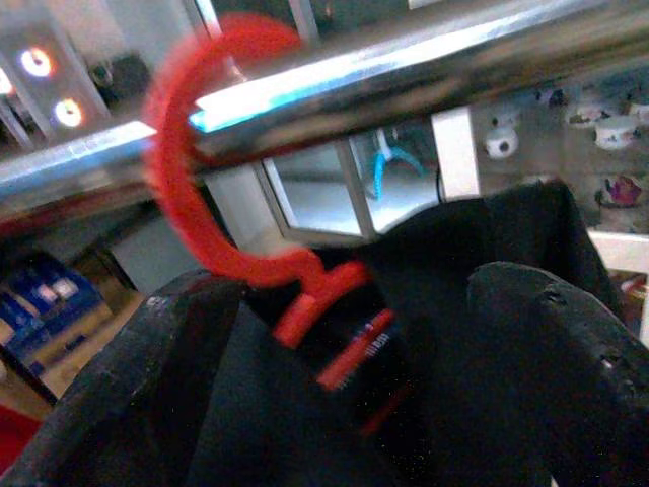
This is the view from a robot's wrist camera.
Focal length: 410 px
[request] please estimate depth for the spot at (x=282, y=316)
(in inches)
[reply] Approximately 5.6in
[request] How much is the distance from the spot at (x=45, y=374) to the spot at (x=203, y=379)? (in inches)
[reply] Approximately 48.7in
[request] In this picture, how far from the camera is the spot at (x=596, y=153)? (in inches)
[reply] Approximately 23.5in
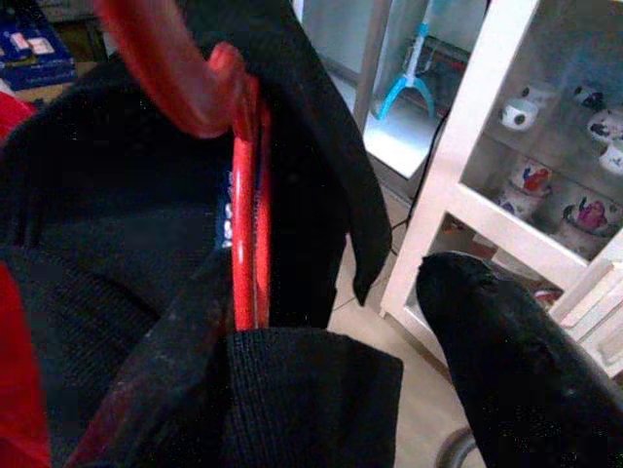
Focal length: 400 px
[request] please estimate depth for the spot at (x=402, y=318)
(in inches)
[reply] Approximately 35.7in
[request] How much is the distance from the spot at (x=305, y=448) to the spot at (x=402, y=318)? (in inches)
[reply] Approximately 34.7in
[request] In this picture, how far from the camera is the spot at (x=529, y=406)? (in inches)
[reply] Approximately 2.4in
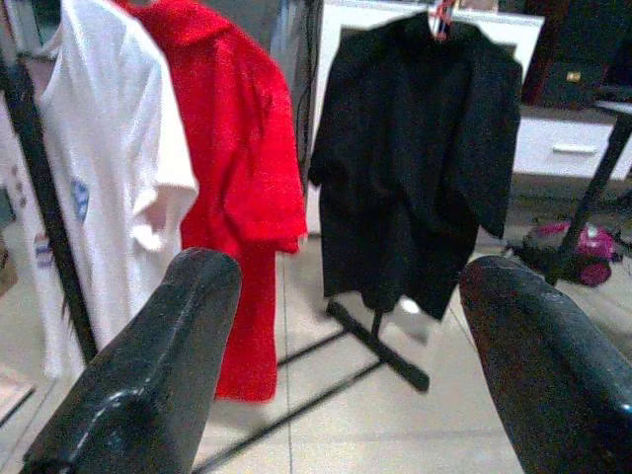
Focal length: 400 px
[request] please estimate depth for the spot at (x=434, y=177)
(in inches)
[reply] Approximately 31.2in
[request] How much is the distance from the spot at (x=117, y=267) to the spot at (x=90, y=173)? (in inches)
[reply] Approximately 4.4in
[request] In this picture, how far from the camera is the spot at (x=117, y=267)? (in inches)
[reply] Approximately 18.5in
